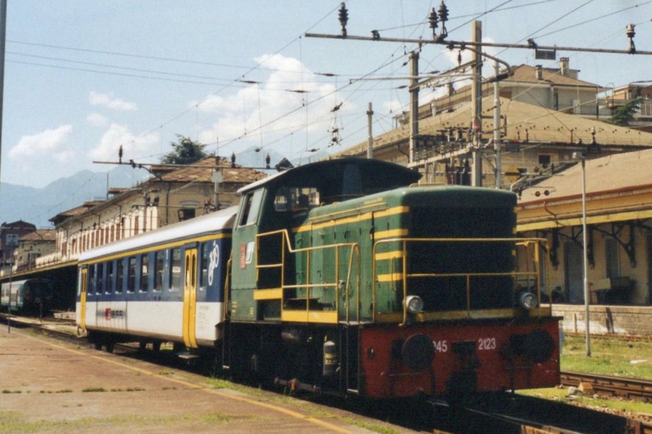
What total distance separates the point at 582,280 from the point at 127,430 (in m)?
27.0

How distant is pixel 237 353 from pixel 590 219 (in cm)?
1868

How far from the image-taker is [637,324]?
26.5 metres

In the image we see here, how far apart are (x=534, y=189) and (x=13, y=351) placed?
79.7ft

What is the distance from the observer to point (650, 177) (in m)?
30.3

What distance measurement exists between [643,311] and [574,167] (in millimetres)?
15351

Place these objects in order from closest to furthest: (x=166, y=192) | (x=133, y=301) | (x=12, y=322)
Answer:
(x=133, y=301)
(x=12, y=322)
(x=166, y=192)

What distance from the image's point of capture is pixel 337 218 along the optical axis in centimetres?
1233

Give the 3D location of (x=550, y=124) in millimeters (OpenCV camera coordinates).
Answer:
(13475, -5586, 52969)

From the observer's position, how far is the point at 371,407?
12.0m

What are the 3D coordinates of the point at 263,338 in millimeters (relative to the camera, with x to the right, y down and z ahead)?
(-981, 1894, 13773)

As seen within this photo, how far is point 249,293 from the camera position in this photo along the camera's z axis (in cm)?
1383

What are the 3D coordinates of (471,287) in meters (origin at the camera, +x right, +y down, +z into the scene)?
(1.90, 0.91, 11.45)

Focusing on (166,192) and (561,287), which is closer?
(561,287)

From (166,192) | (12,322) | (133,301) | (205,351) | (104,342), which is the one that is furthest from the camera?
(166,192)

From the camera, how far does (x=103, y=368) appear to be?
16953 mm

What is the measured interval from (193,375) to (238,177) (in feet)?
157

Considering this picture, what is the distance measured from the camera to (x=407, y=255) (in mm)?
11008

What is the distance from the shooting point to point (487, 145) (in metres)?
23.3

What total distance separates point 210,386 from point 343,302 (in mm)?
3110

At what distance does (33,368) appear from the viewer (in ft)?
54.0

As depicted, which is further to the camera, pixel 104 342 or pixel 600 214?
pixel 600 214

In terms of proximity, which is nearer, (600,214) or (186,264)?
(186,264)
